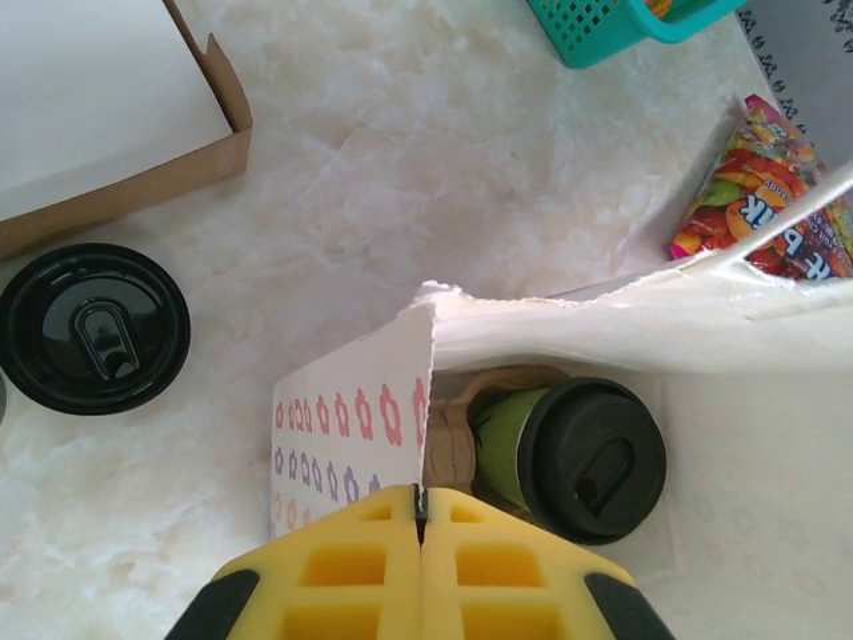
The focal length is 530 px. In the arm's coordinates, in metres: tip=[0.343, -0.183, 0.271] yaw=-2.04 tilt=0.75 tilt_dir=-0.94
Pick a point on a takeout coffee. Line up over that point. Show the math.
Takeout coffee: pixel (587, 460)
Going straight down, the gripper lands at: (258, 453)
Offset right in the picture ≈ 0.142 m
Offset up in the picture ≈ 0.000 m
Picture right, in the arm's axes = (cos(yaw), sin(yaw)) = (cos(-2.04), sin(-2.04)) = (-0.452, -0.892)
Picture up, in the arm's axes = (-sin(yaw), cos(yaw)) = (0.892, -0.452)
Move = offset right × picture right + offset up × picture up = 0.142 × (-0.452, -0.892) + 0.000 × (0.892, -0.452) = (-0.064, -0.127) m
New position = tip + move = (0.343, -0.183) + (-0.064, -0.127) = (0.279, -0.310) m
Length of the move = √((-0.064)² + (-0.127)²) = 0.142 m
Lined up to begin with (within 0.02 m)? 0.142 ≥ 0.02, so no
